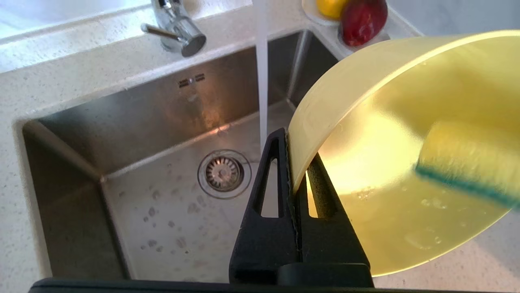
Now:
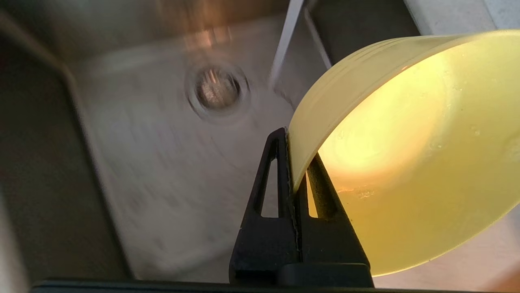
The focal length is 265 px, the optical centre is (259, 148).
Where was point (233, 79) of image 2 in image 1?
[237, 163]
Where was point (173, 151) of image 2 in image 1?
[191, 233]
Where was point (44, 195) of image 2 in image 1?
[85, 277]
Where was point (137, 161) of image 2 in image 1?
[160, 247]
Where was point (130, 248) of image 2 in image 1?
out of view
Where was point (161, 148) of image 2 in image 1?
[181, 232]
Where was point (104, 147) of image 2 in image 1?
[131, 238]
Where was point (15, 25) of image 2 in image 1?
[71, 149]
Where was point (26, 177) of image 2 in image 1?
[72, 262]
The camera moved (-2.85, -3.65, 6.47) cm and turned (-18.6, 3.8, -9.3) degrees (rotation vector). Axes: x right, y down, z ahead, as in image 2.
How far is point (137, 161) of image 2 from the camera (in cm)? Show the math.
Match in image 1: (160, 247)
Lens distortion: small
Corrected for the turn = (160, 247) rotated by (18.6, -3.8, 9.3) degrees = (138, 141)
Shift in y = 141 - 161 = -20 px
Pixels from centre = 141 - 148 = -7 px
Depth = (focal length * move down - pixels from centre * move ahead) / shift = (265 * (-3.65) - (-7) * 6.47) / (-20) = (-967.25 - (-45.29)) / (-20) = -921.96 / (-20) = 46.1 cm
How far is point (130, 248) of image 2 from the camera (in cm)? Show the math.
Match in image 1: out of view, so can't triangulate
Depth ≈ 42.3 cm
